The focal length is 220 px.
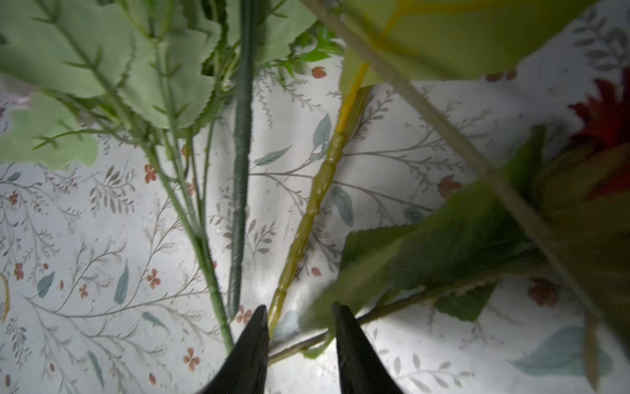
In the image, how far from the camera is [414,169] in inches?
4.61

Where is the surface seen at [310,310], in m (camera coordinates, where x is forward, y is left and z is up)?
(0.131, -0.004, -0.066)

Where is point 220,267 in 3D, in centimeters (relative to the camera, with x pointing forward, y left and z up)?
(15.3, 5.8, -4.8)

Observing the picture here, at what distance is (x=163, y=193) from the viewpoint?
0.569 feet

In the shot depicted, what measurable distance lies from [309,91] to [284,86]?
1.8 cm

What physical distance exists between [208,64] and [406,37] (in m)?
0.098

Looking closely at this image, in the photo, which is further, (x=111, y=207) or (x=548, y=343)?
(x=111, y=207)

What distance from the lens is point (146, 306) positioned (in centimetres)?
17.3

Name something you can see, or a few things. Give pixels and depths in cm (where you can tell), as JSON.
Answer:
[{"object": "yellow-green stem", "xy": [306, 225]}, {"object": "thin brownish stem", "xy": [391, 309], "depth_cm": 11.3}]

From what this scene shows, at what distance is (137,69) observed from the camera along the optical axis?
0.333ft

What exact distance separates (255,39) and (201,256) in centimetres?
11.5

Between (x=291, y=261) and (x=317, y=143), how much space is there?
0.067m

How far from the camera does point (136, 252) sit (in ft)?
0.589

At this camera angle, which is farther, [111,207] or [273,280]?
[111,207]

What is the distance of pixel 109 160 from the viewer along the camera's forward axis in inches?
7.75

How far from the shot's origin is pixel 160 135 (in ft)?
0.402

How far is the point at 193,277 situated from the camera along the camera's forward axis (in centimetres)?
15.9

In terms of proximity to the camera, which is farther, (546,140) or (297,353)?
(297,353)
